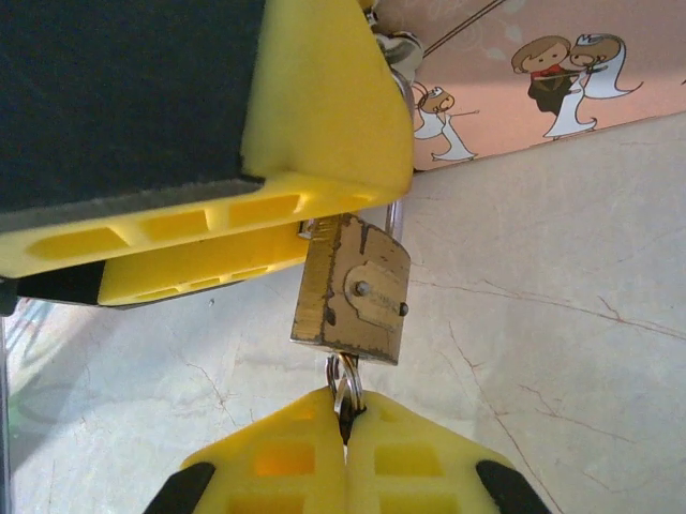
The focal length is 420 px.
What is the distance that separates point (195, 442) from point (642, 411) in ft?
0.525

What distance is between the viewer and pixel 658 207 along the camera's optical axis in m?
0.111

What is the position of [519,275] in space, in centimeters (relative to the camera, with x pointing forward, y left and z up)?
(12.6, -5.4, -0.5)

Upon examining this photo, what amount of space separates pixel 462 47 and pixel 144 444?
0.209 meters

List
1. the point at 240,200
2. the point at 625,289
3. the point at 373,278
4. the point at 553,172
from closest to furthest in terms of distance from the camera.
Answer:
the point at 240,200 → the point at 373,278 → the point at 625,289 → the point at 553,172

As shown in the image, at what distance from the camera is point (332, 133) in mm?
48

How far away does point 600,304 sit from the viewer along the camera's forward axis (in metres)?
0.110

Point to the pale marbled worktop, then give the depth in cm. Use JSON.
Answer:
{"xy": [557, 343], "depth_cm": 11.2}

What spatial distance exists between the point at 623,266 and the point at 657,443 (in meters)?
0.043

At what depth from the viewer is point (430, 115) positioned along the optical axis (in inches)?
5.27

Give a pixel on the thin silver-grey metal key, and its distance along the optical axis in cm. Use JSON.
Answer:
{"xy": [343, 383], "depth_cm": 8.8}

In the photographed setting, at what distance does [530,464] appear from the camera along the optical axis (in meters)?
0.104

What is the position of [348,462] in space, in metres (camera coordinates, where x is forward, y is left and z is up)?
(0.064, -0.002, -0.031)

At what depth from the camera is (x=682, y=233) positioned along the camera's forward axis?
0.105 m

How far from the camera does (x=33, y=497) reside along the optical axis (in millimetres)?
236

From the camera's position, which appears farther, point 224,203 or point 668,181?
point 668,181

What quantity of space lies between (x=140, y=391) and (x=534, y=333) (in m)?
0.194

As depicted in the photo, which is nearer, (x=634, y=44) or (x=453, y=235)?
(x=634, y=44)

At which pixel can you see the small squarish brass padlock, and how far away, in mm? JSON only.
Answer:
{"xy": [353, 290], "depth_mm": 82}

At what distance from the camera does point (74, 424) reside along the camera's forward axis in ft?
0.801
